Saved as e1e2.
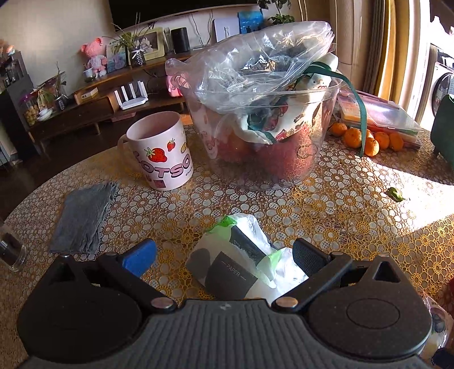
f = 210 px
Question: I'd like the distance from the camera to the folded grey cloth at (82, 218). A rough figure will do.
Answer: 28 cm.

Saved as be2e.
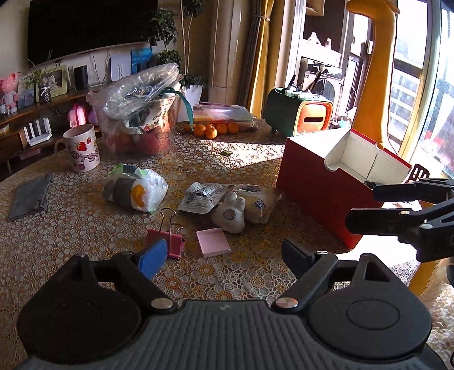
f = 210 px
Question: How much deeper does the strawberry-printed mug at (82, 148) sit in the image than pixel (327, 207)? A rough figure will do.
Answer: 6 cm.

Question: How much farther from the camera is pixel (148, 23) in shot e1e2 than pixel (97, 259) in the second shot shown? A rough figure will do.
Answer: 98 cm.

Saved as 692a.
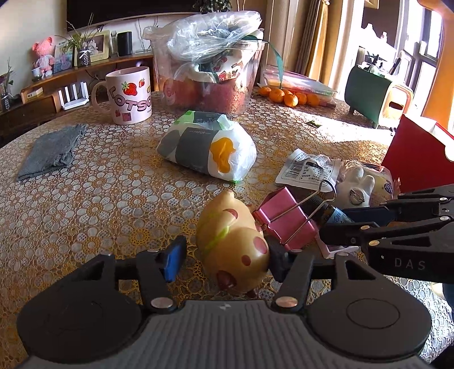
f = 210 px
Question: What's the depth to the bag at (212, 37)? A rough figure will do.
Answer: 30 cm.

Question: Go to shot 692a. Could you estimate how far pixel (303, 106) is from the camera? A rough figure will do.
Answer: 48 cm.

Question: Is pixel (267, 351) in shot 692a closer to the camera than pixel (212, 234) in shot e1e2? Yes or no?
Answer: Yes.

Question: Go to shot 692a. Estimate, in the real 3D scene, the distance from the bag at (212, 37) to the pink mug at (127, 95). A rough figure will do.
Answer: 18 cm.

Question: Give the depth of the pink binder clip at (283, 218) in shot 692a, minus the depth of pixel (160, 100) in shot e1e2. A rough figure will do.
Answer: -133 cm.

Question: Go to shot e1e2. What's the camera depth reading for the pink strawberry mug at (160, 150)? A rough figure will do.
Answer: 26 cm.

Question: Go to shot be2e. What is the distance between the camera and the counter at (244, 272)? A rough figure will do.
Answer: 27 cm.

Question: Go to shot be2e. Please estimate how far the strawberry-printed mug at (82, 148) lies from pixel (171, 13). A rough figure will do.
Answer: 160 cm.

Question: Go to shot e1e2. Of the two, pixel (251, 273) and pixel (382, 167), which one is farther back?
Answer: Pixel (382, 167).

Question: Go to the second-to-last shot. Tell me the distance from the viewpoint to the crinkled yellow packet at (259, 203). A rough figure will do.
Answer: 31 cm.

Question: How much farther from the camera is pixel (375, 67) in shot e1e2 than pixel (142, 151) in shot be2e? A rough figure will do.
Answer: 52 cm.

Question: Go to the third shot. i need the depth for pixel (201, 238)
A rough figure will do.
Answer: 13 cm.

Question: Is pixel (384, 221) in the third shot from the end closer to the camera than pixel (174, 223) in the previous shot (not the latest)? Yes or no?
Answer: Yes.

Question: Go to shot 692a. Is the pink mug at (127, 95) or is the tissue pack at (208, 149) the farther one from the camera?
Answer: The pink mug.

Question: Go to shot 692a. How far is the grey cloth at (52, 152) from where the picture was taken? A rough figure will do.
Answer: 25 cm.

